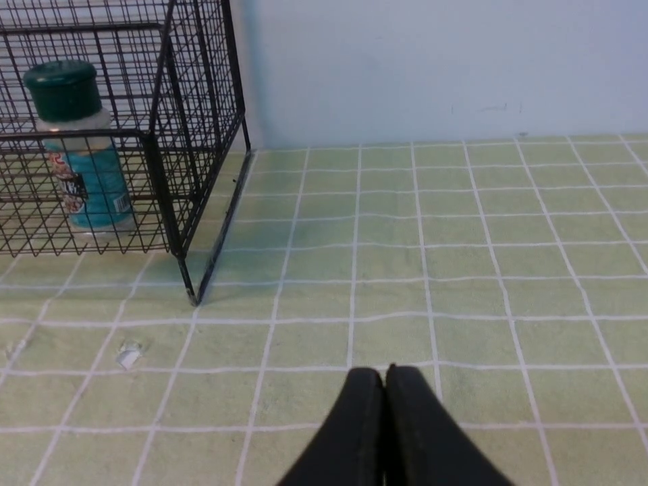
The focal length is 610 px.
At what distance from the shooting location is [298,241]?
1.482ft

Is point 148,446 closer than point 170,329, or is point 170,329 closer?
point 148,446

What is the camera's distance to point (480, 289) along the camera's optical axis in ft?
1.278

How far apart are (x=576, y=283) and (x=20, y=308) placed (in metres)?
0.360

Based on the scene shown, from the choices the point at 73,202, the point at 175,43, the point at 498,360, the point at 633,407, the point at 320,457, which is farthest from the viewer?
the point at 175,43

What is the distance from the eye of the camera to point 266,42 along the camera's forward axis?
1.760ft

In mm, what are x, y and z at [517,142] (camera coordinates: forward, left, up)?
(566, -181, 94)

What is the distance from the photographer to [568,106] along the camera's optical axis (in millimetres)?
557

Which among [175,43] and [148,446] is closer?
[148,446]

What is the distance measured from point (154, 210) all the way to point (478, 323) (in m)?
0.275

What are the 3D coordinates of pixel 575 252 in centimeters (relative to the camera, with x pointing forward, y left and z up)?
(41.5, -17.4, -0.7)

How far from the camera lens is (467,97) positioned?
0.557 meters

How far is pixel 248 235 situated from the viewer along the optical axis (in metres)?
0.464

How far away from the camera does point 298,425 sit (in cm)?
31.1

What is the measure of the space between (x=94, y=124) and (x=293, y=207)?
18.4 cm

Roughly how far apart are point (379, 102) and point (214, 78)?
0.156 meters

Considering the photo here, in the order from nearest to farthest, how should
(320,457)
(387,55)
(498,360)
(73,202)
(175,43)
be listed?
(320,457) < (498,360) < (73,202) < (175,43) < (387,55)

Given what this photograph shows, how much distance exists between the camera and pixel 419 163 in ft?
1.786

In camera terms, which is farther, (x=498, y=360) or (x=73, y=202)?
(x=73, y=202)

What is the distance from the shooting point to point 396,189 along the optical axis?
1.662ft

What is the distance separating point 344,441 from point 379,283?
31.9 centimetres

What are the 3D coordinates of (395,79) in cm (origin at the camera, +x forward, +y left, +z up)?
(55.1, -6.4, 14.7)

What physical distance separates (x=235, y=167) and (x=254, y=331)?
226 millimetres
